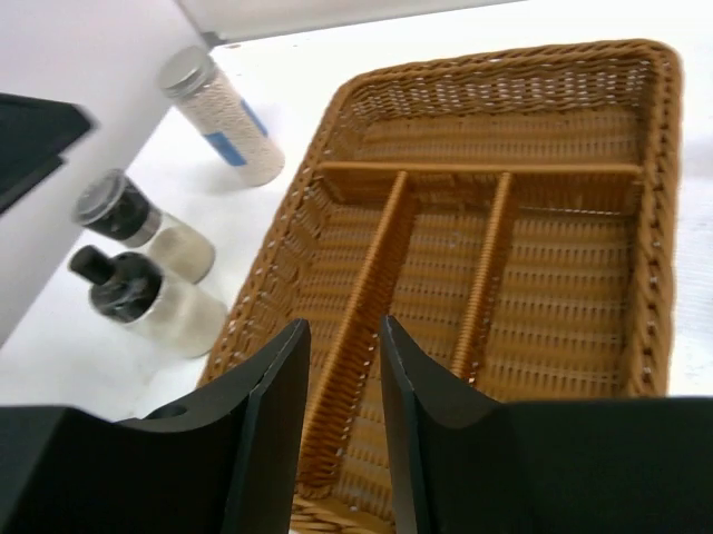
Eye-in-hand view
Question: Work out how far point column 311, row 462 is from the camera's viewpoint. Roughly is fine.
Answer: 29 cm

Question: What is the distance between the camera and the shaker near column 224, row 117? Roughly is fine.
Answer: 44 cm

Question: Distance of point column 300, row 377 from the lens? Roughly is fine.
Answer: 12 cm

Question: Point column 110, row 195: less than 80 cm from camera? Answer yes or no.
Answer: yes

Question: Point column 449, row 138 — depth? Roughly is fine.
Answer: 43 cm

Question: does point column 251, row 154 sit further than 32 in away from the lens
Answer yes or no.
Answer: no

